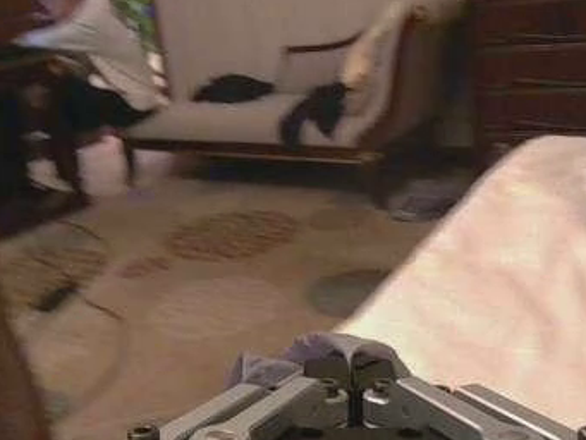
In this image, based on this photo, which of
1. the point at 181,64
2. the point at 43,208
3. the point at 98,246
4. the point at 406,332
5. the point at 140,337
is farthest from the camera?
the point at 181,64

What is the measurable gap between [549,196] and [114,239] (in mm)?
2308

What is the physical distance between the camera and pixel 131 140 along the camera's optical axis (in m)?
3.717

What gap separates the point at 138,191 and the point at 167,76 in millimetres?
1087

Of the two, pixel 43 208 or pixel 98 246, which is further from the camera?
pixel 43 208

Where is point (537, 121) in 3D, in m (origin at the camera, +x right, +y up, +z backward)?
(1.019, 0.413, -2.775)

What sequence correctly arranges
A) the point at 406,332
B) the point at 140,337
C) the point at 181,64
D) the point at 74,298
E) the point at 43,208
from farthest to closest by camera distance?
the point at 181,64, the point at 43,208, the point at 74,298, the point at 140,337, the point at 406,332

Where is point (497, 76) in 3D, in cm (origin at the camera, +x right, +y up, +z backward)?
(86.1, 60.5, -280.2)

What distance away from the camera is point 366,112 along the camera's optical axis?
9.585ft

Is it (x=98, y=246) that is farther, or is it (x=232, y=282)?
(x=98, y=246)

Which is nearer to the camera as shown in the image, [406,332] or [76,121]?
[406,332]

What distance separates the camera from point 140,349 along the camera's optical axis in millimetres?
2052

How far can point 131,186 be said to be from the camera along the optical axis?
3.817m

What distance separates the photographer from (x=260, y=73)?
4.053 meters

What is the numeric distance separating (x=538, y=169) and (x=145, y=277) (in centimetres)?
174.0

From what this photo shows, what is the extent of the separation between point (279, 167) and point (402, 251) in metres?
1.488

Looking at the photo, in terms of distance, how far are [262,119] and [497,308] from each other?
260.6 centimetres

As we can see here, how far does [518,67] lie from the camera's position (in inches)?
107.85

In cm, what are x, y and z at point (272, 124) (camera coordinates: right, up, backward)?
(-9.8, 45.4, -320.3)

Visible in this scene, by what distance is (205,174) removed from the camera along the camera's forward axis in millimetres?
3883

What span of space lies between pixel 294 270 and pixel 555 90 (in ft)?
4.243

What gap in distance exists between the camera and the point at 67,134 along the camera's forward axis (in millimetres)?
3524

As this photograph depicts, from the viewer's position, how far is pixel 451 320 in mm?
729
